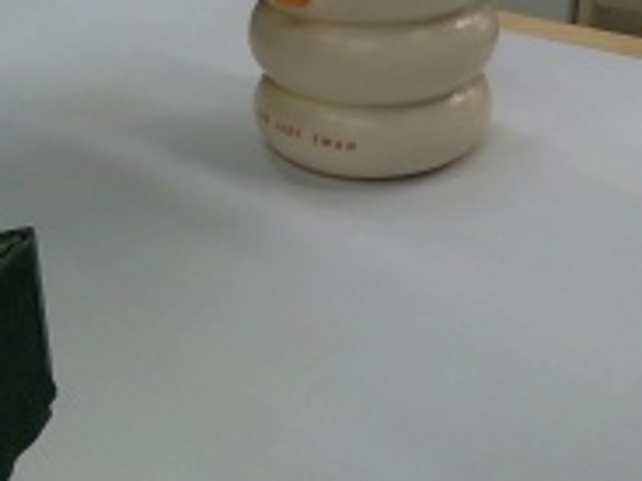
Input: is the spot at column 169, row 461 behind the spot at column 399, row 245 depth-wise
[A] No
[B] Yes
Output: A
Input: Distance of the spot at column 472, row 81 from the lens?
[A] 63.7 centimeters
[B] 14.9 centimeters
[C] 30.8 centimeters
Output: C
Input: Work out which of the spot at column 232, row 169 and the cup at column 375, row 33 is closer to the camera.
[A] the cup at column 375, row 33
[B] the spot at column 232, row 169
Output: A
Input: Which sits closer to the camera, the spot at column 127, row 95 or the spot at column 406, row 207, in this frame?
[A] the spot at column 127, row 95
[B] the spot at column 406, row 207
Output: B
